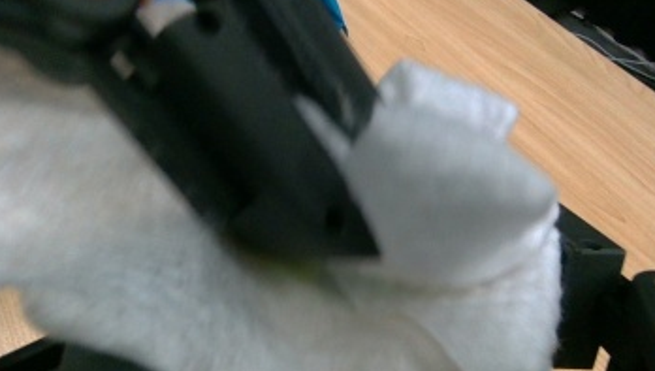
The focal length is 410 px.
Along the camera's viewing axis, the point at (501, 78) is 0.336 meters out.
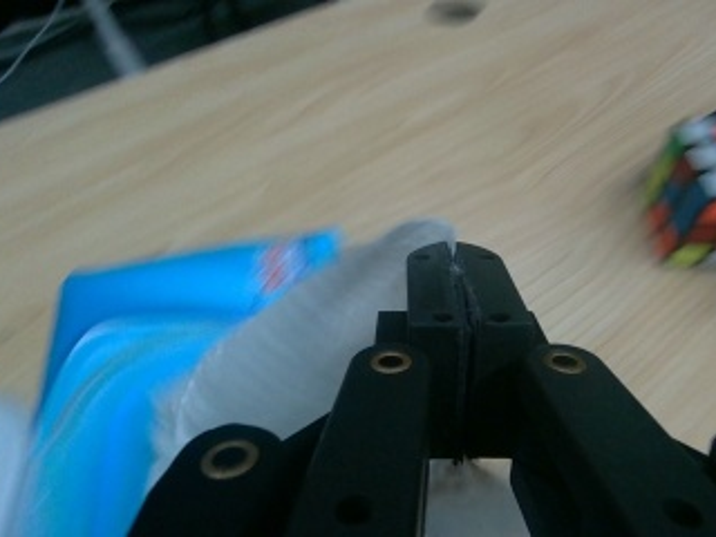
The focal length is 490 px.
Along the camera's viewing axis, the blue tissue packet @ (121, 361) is 0.171 meters out.
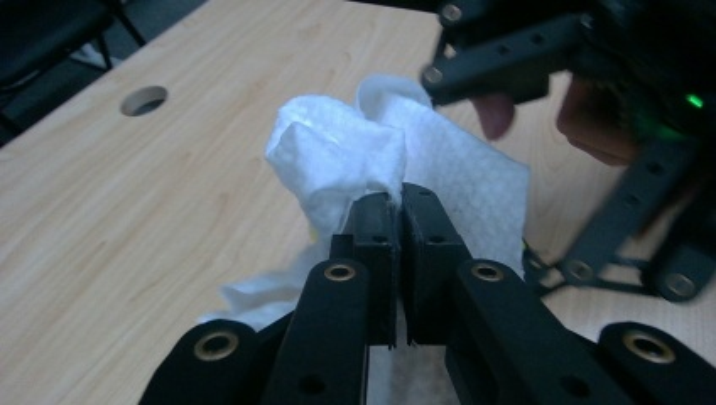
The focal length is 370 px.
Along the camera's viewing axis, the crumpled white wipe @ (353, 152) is 0.109 meters out.
